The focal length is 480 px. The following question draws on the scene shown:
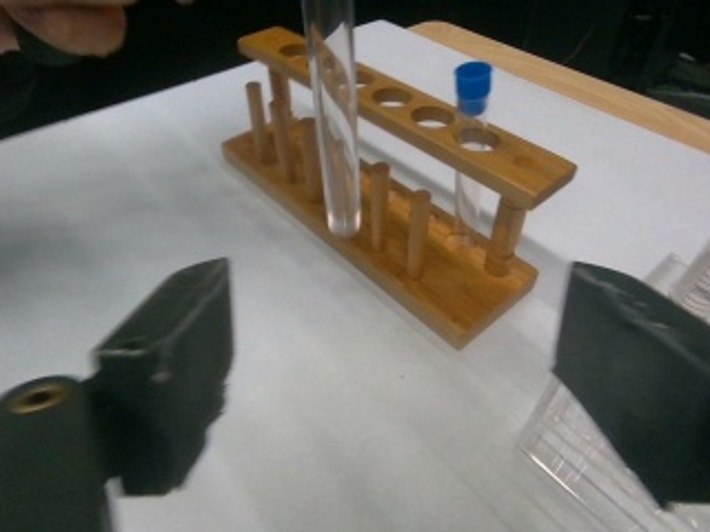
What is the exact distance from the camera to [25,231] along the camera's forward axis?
0.33 m

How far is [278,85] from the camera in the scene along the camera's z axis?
1.157ft

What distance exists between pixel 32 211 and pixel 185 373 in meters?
0.34

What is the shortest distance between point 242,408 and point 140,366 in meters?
0.18

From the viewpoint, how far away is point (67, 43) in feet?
0.58

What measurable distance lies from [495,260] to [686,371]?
0.20 meters

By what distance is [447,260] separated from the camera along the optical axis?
0.918 ft

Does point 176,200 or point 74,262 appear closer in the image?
point 74,262

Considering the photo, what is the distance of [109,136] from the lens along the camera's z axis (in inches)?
16.04

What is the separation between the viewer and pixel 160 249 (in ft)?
1.02

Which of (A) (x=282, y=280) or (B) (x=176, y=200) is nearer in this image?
(A) (x=282, y=280)

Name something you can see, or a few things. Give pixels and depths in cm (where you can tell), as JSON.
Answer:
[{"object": "rack", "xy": [431, 260], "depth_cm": 28.0}, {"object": "held tube", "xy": [333, 120]}]

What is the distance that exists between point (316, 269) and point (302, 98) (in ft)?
0.70

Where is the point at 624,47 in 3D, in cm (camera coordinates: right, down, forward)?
(81.1, -65.8, 145.2)

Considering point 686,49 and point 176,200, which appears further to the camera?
point 686,49

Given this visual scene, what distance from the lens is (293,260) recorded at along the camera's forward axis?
0.990 ft

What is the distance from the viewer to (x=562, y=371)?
0.315ft

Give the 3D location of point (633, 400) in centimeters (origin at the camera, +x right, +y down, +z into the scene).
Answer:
(4.4, 2.1, 7.6)
